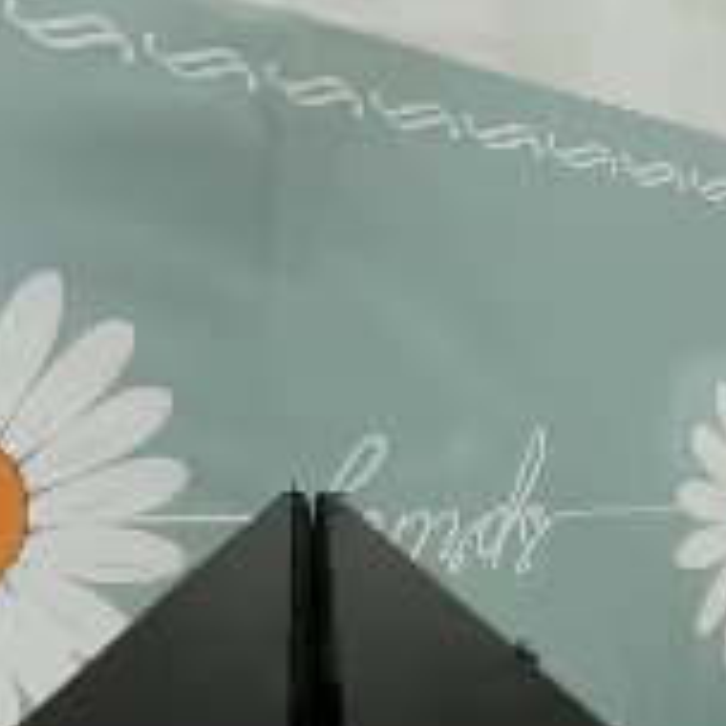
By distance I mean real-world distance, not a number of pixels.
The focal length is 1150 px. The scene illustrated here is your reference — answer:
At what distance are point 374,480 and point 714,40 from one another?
0.204 m

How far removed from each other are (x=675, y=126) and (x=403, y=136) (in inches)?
4.68

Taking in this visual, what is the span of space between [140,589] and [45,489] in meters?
0.036

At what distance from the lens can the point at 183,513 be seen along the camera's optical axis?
0.927ft

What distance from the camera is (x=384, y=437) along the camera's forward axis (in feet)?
1.050

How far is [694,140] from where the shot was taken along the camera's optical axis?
398 millimetres

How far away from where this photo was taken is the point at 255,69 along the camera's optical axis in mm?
291

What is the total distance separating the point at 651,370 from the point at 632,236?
0.149 feet

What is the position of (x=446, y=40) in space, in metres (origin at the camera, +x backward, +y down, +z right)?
(-0.329, -0.093, 0.024)

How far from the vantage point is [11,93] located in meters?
0.253

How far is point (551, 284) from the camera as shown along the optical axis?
0.358 m

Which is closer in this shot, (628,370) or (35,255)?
(35,255)

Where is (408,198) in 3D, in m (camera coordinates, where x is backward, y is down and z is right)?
(-0.323, -0.046, 0.013)

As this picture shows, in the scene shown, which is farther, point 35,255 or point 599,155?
point 599,155

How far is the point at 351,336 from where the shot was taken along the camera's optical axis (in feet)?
1.023

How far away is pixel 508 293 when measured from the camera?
1.139 ft

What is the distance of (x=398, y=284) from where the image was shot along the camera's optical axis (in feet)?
1.055

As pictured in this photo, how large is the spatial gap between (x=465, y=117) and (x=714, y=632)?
20.8cm

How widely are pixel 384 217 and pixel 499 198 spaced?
0.145 feet

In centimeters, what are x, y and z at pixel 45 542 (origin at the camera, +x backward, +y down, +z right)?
(-26.1, 4.1, -7.3)
